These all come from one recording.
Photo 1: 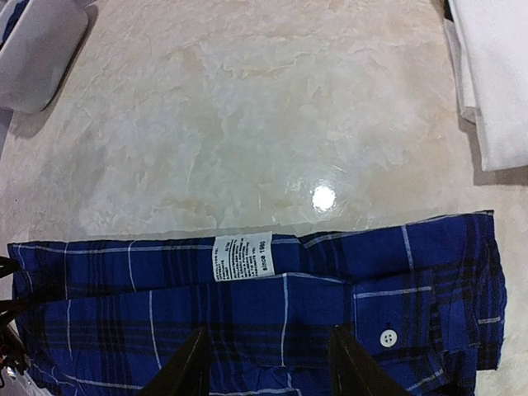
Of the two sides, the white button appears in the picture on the right.
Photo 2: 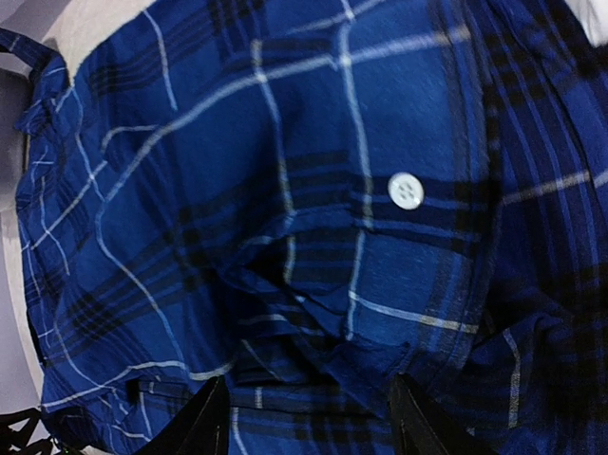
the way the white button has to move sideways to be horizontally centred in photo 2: left.
